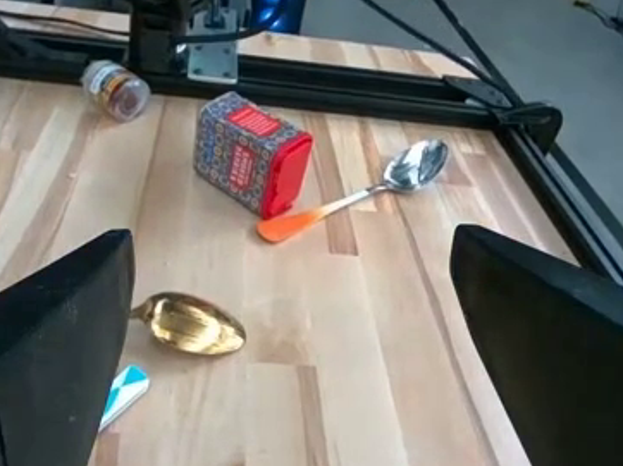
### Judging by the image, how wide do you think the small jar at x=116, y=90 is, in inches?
1.6 inches

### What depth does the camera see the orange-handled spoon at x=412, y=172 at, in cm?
48.2 centimetres

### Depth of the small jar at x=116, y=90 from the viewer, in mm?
502 millimetres

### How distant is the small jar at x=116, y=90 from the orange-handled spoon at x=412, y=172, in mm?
270 millimetres

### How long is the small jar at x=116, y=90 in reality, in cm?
6.2 centimetres

